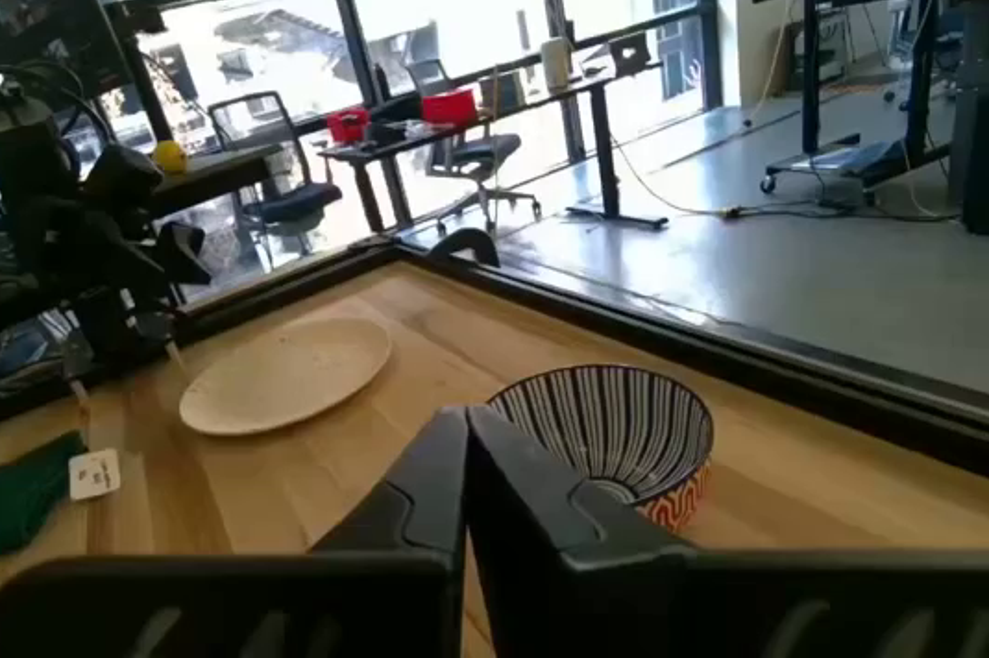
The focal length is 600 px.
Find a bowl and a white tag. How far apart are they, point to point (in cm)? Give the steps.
Bowl: pixel (616, 418), depth ≈ 35.0 cm
White tag: pixel (95, 472), depth ≈ 48.9 cm
Gap across the image ≈ 38.5 cm
Depth gap = 48.9 - 35.0 = 13.9 cm
Distance = √(gap across the image² + depth gap²) = √(38.5² + 13.9²) = 40.9 cm
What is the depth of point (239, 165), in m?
1.28
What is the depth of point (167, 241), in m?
0.55
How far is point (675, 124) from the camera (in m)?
4.91
